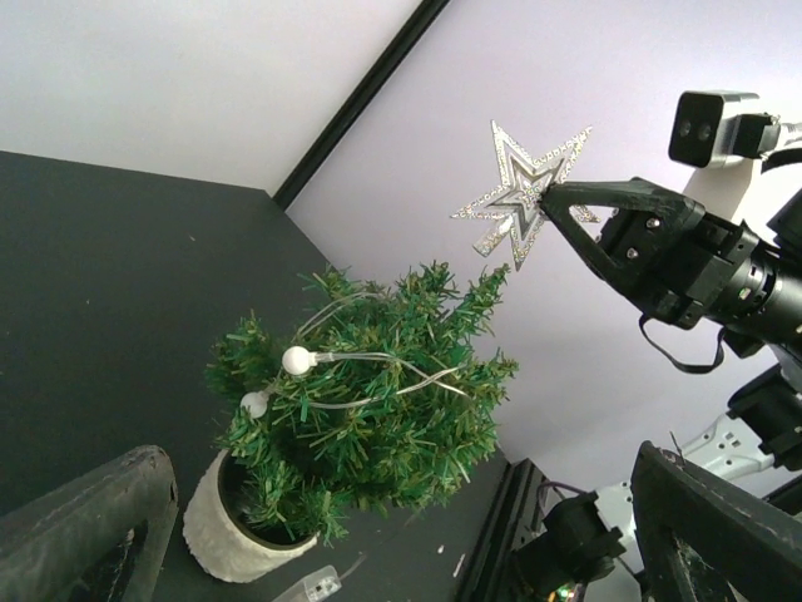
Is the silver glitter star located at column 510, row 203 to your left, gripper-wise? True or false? False
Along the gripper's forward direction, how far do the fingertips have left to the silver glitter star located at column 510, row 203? About 21.5 centimeters along the axis.
